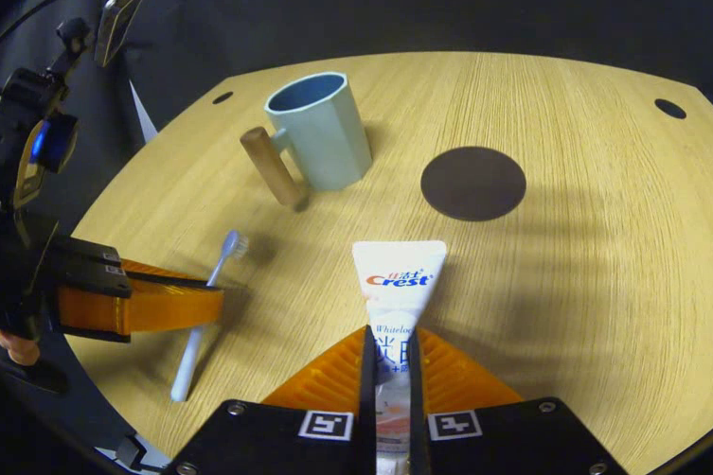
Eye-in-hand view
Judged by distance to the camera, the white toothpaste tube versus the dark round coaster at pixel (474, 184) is closer.
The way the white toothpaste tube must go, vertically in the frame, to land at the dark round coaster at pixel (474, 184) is up.
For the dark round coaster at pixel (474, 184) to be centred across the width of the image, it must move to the left.
